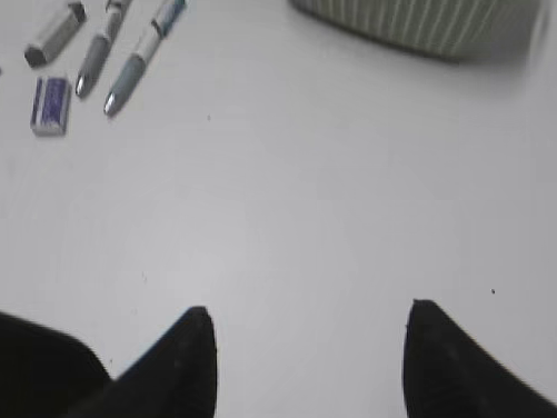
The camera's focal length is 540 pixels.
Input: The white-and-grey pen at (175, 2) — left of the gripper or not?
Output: yes
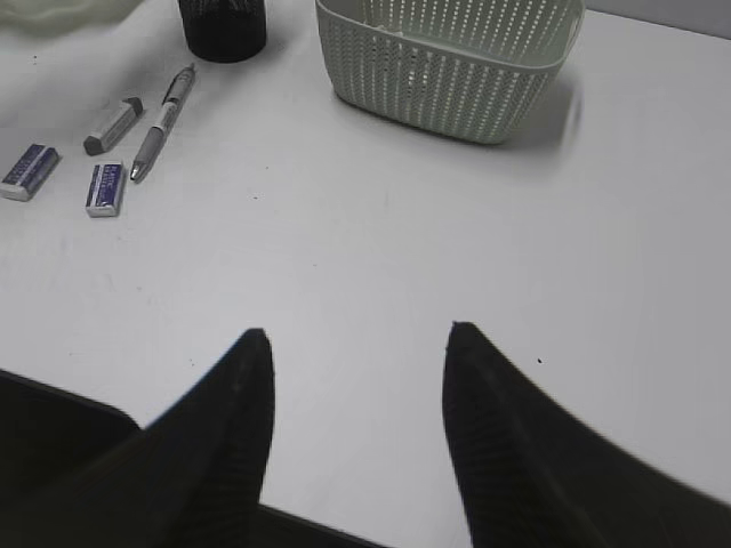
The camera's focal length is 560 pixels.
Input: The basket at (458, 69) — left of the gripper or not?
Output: no
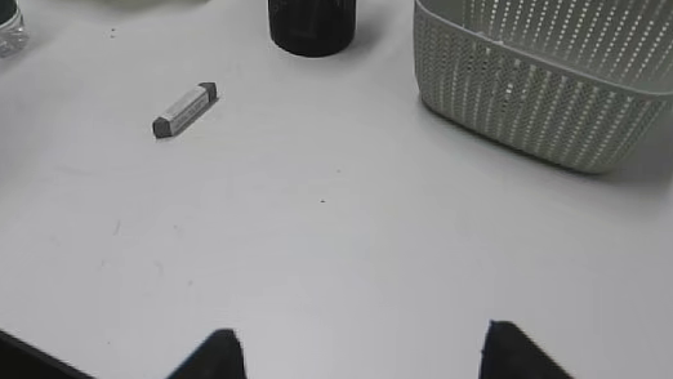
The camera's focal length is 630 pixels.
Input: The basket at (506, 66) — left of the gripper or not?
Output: no
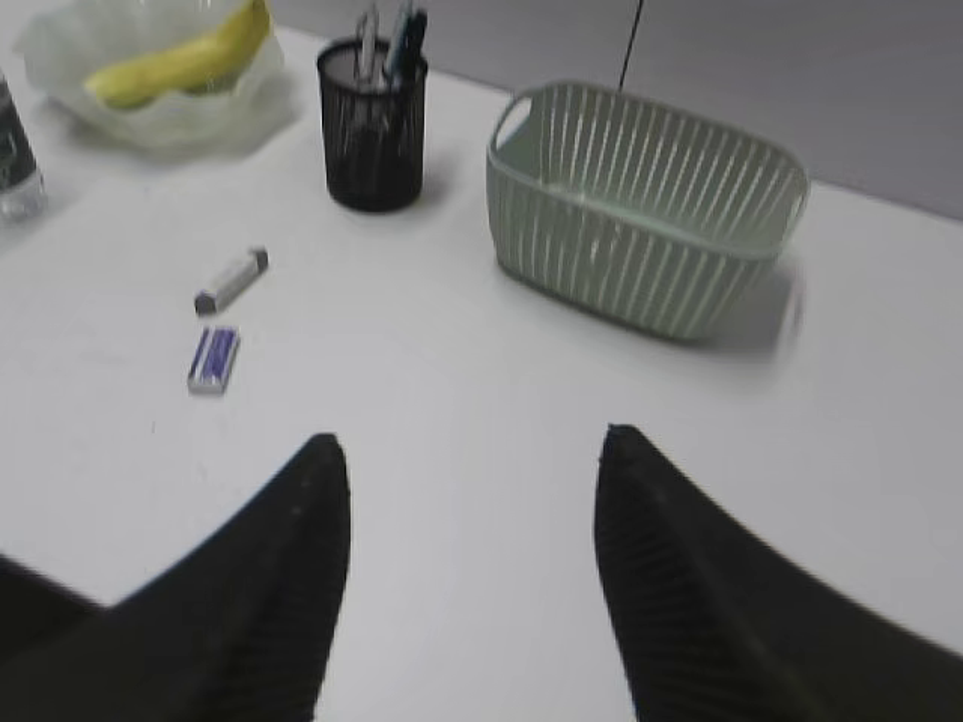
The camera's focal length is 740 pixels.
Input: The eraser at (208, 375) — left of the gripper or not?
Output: yes
